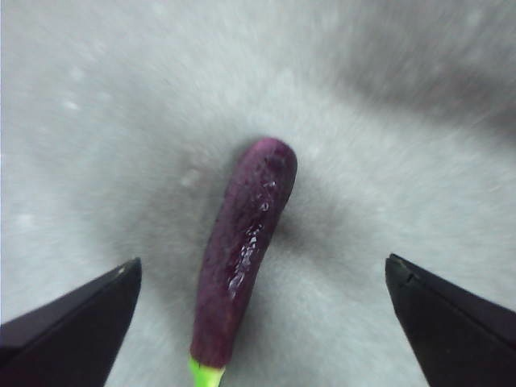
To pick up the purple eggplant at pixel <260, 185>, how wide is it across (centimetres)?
3.5 cm

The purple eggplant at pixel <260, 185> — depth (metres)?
0.230 m

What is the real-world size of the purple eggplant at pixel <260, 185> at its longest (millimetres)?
148 mm

